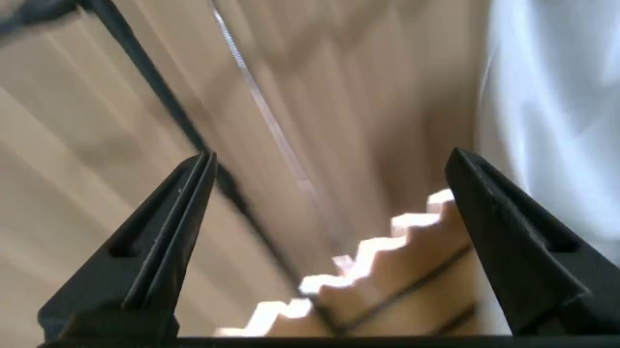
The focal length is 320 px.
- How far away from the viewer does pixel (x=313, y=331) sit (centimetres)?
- about 103.8 cm
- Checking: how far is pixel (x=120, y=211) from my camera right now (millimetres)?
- about 720 mm
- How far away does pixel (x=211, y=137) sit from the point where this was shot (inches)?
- about 29.1 in
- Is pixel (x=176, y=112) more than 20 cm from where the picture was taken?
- yes
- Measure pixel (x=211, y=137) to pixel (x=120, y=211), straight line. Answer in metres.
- about 0.268 m
